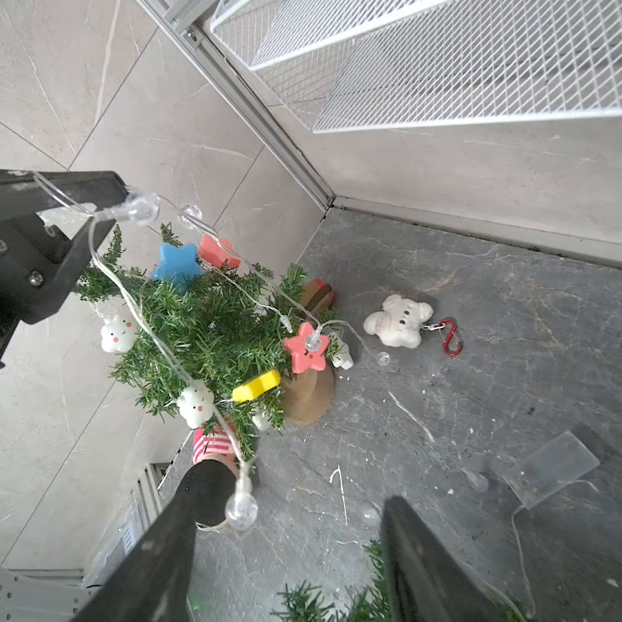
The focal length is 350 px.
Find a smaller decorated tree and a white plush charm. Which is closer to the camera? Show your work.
Smaller decorated tree: at (225, 333), depth: about 40.3 cm
White plush charm: at (394, 322), depth: about 48.8 cm
Depths: 40.3 < 48.8
Closer to the camera: smaller decorated tree
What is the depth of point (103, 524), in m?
0.810
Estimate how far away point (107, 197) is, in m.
0.175
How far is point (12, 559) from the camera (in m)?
0.727
